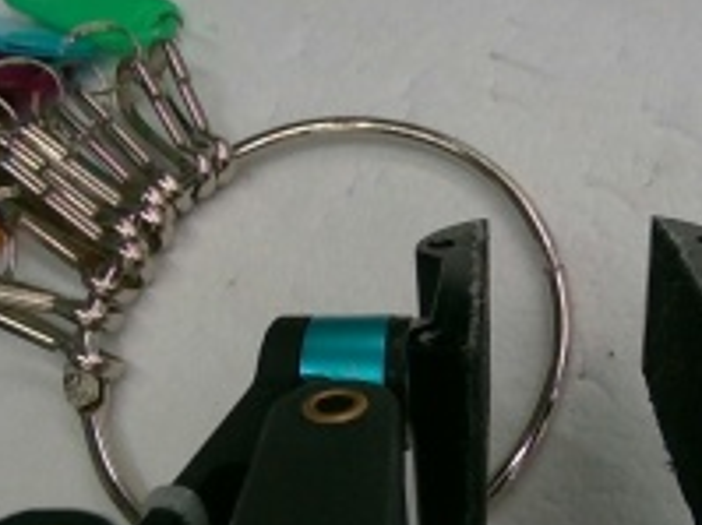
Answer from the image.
[request] Which has the larger depth value, pixel (594, 8) or pixel (700, 456)?
[reply] pixel (594, 8)
[request] Checking: how far is pixel (79, 473) from my camera right now in centimetres? Number only.
[reply] 13.4
[request] How far from pixel (576, 139) is pixel (104, 29) in centimetres? Number only.
[reply] 10.6
